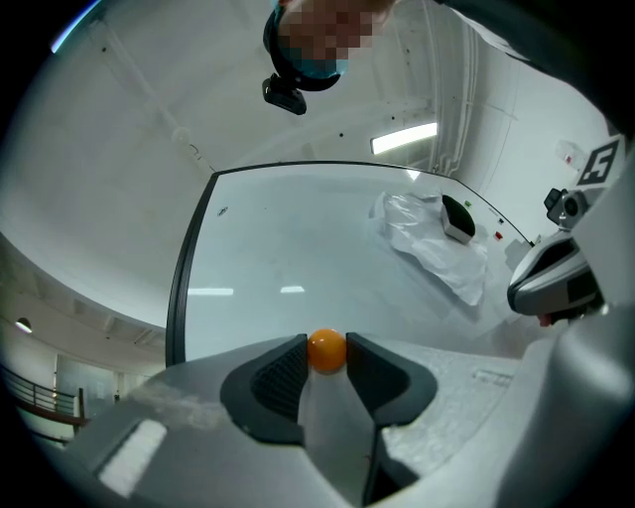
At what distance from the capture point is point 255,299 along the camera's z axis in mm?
127

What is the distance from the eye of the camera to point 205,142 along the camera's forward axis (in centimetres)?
147.3

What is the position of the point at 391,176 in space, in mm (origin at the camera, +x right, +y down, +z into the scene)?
(222, -246, 409)

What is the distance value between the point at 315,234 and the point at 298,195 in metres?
0.108

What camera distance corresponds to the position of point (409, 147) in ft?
8.090

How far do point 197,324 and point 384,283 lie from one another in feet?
0.605

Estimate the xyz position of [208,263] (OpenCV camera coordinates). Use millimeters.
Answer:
(-126, 10, 147)

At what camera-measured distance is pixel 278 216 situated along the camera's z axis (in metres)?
0.209

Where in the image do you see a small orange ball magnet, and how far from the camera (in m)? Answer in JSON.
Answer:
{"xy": [326, 350], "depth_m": 0.098}

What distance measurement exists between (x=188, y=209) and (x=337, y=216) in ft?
9.051

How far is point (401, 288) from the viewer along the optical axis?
14.6cm

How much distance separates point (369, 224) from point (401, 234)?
0.044 metres

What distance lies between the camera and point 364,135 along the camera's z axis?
2.211m

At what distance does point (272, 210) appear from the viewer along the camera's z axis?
21.8 centimetres

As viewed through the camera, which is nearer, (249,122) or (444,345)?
(444,345)

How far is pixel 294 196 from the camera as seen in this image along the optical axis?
0.822 ft

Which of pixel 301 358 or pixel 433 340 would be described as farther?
pixel 433 340
